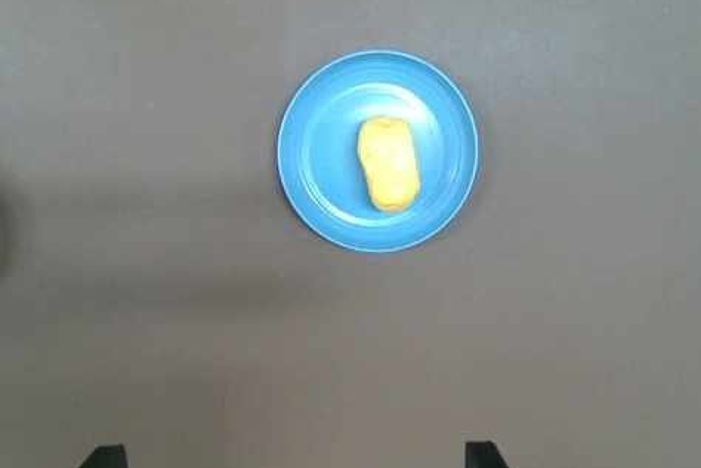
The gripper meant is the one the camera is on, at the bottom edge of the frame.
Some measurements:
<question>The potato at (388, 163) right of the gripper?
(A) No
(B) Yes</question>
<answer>(B)</answer>
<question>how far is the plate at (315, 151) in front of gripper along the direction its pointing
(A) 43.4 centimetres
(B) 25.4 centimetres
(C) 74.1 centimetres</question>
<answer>(A)</answer>
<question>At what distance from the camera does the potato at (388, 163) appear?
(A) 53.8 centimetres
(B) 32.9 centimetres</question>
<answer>(A)</answer>
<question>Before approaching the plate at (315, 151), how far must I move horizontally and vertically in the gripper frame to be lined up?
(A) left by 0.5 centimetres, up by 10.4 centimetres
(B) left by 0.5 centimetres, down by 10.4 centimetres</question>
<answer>(A)</answer>
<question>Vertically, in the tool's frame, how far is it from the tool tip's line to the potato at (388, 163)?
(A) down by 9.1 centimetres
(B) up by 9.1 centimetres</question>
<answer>(B)</answer>
